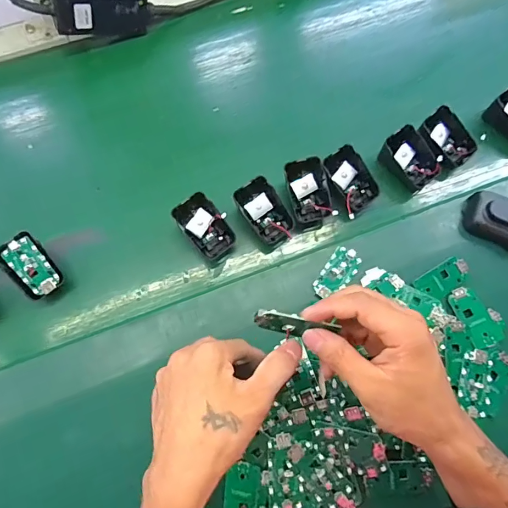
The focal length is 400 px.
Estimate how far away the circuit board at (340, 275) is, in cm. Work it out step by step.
Opposite edges: (353, 249), (321, 299)
Physical size: about 6.4 cm
Size in pixels = sqrt((353 - 321)^2 + (299 - 249)^2) = 59 px
Depth = focal length * physical size / size in pixels = 400 * 6.4 / 59 = 43.4 cm
